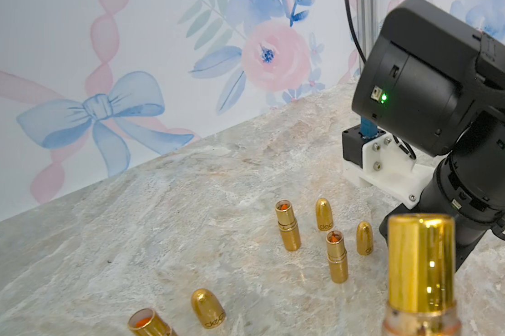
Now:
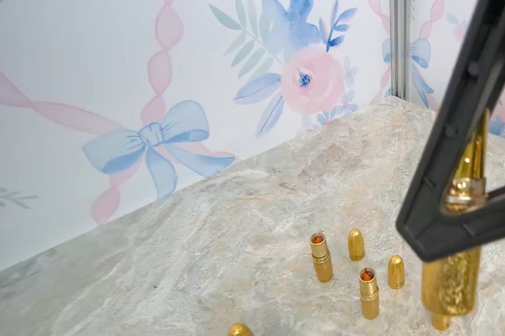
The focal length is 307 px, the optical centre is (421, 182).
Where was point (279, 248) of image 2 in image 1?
[244, 220]
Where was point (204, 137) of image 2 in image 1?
[159, 112]
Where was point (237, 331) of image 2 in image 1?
[200, 295]
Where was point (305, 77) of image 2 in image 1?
[268, 52]
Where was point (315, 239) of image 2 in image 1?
[280, 207]
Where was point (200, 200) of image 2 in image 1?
[157, 177]
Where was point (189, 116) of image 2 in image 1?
[141, 88]
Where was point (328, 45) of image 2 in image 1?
[292, 19]
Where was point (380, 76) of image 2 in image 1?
[348, 55]
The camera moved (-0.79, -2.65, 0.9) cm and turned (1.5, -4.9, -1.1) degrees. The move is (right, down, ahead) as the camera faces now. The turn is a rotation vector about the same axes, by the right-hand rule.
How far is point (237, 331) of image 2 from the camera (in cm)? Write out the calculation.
Match in image 1: (200, 295)
Lens distortion: small, but non-square pixels can throw off triangulation
Depth ≈ 26.9 cm
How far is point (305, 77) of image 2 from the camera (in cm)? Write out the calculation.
Match in image 1: (268, 52)
Lens distortion: small, but non-square pixels can throw off triangulation
Depth ≈ 58.2 cm
